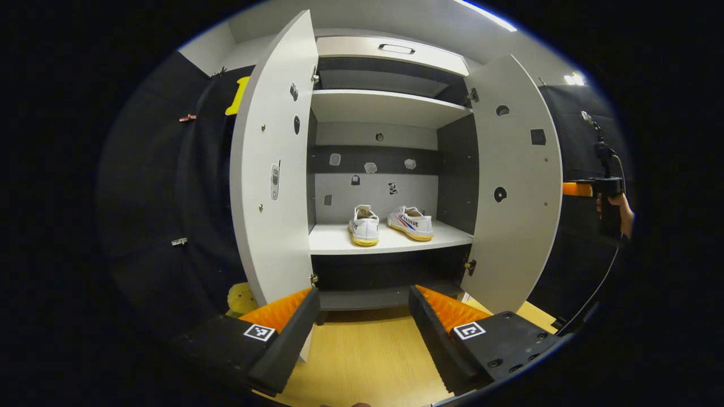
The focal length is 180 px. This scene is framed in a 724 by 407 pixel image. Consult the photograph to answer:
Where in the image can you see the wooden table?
(367, 356)

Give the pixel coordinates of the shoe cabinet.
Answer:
(391,51)

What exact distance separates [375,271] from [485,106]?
717 mm

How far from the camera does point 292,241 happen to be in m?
0.286

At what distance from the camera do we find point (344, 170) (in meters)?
0.659

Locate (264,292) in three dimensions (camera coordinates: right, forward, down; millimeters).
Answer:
(-111, 160, 112)

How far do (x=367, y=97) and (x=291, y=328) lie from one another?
1.845ft

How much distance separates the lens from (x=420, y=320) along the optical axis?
0.327ft

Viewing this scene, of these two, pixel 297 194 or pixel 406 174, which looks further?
pixel 406 174

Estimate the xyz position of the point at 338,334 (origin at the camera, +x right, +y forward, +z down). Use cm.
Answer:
(-7.0, 40.1, 43.8)

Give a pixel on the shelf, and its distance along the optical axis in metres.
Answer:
[391,241], 0.465 metres

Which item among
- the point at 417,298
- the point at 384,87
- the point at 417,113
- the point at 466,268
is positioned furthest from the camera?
the point at 384,87

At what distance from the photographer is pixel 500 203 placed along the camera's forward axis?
1.125 ft

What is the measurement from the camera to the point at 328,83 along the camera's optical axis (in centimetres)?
56.7

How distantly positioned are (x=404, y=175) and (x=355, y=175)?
19.2 cm

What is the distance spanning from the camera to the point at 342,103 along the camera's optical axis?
1.533ft

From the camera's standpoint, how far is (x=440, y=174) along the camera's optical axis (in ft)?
2.160

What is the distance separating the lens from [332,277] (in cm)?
57.2

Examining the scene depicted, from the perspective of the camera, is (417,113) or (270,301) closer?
(270,301)

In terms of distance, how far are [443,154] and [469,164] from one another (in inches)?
6.91
